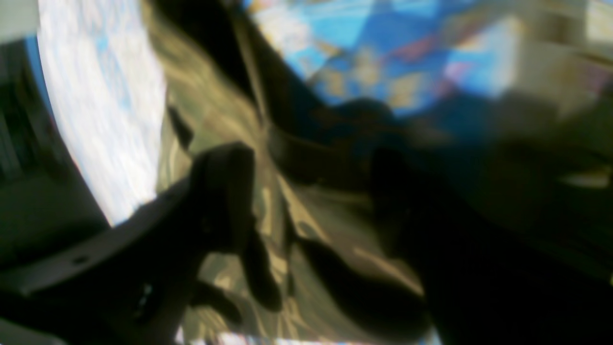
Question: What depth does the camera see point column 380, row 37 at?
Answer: 9.9 centimeters

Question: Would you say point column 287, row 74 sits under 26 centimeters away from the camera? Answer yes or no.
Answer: Yes

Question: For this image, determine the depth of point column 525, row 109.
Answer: 7.9 centimeters

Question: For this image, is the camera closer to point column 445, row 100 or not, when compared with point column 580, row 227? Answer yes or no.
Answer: No

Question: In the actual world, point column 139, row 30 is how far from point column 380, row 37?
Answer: 22.6 centimeters

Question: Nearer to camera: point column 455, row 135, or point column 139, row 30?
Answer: Point column 455, row 135

